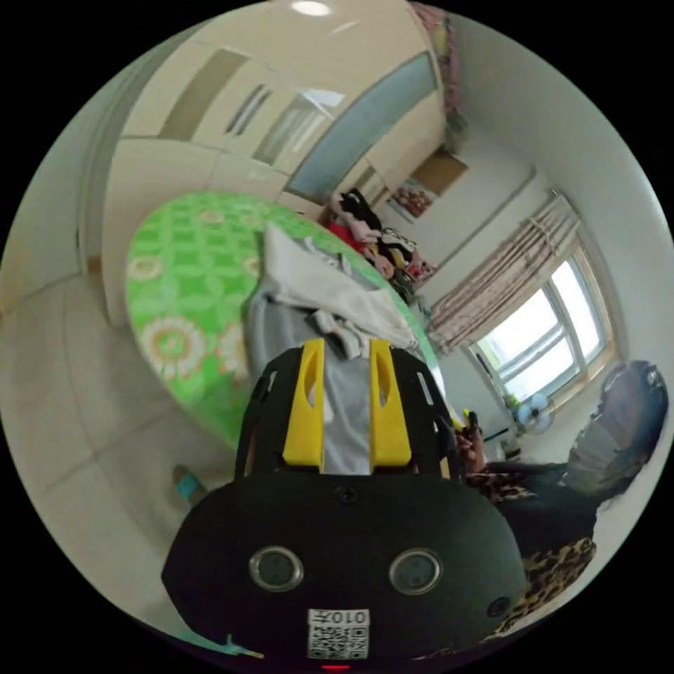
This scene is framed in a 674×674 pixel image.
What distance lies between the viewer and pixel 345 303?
0.50 metres

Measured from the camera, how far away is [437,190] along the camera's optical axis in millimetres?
1782

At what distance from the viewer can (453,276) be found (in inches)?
79.82

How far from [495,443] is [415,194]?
3440 mm

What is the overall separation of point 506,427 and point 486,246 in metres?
2.45

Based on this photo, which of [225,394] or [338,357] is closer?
[225,394]

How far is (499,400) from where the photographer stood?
2118 mm

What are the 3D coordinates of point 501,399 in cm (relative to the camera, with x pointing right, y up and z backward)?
(221.9, -75.5, -209.4)

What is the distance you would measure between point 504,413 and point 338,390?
3047mm

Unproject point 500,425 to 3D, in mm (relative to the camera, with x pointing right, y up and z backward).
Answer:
(2329, -1182, -2143)

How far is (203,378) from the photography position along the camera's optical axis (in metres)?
0.22

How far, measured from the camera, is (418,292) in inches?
90.06

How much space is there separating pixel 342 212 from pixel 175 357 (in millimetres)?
1489

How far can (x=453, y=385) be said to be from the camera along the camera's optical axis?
7.830ft

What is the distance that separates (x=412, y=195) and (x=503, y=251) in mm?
1258

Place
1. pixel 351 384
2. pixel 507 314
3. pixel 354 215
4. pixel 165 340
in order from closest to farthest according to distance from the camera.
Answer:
pixel 165 340 → pixel 351 384 → pixel 354 215 → pixel 507 314

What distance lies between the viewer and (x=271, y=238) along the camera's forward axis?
462mm

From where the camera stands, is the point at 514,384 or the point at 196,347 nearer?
the point at 196,347

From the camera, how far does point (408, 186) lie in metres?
1.89

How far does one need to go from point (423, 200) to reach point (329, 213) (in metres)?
1.35

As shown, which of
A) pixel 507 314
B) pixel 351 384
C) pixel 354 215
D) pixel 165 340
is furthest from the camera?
pixel 507 314

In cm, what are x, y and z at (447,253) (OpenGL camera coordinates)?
(132.2, 109.3, -204.5)
